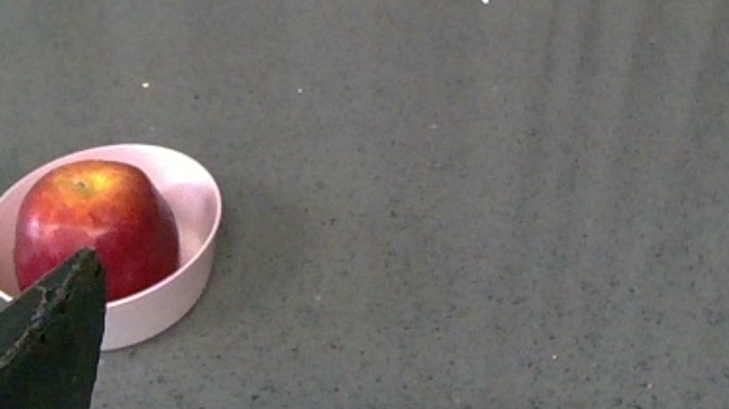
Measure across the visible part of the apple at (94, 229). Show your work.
True size ≈ 7.5 cm
Edge pixels: (16, 229), (177, 229)
Apparent size = 177 - 16 = 161 px
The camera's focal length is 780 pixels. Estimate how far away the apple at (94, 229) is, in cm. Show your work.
Depth = focal length × true size / apparent size = 780 × 7.5 / 161 = 36.3 cm
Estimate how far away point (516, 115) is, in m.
0.543
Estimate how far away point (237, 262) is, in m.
0.421
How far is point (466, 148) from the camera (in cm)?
50.9
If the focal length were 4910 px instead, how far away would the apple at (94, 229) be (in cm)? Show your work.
Depth = focal length × true size / apparent size = 4910 × 7.5 / 161 = 228.7 cm
